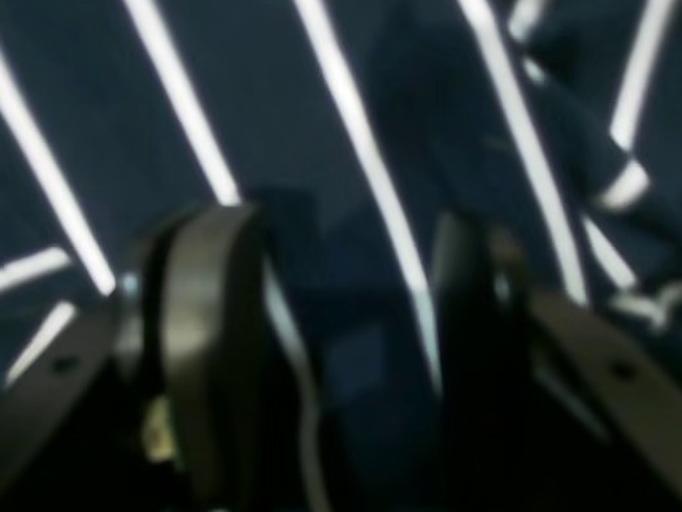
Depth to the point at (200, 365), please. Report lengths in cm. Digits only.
8.5

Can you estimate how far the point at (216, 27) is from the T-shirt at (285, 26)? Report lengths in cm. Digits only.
1.2

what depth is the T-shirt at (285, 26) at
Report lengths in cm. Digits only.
12.2

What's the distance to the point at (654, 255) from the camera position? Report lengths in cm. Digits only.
13.7

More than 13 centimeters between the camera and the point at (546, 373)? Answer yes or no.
No

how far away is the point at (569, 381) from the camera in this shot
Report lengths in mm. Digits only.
82

